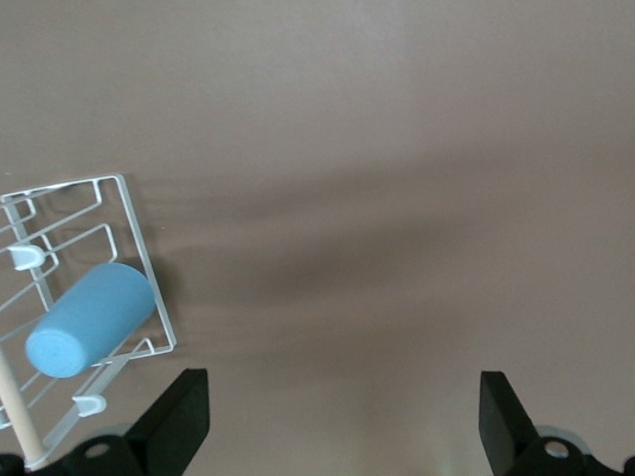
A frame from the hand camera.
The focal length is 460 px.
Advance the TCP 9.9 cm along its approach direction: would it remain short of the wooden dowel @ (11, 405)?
Yes.
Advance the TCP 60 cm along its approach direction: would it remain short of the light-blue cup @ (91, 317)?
No.
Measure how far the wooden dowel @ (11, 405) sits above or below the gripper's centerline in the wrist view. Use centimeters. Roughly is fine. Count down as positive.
+13
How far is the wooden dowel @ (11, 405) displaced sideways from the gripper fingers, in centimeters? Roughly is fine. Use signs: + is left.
+31
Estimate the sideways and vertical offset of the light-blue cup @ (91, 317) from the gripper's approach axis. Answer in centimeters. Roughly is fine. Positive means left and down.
(+26, +7)
